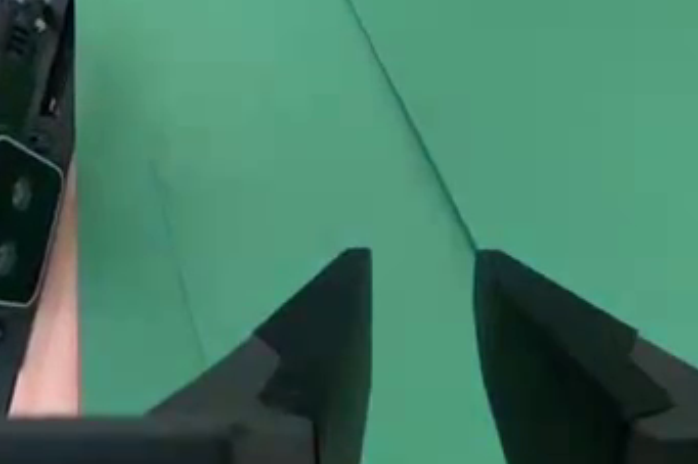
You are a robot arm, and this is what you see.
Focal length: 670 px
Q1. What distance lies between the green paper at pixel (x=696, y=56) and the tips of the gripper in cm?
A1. 18.7 cm

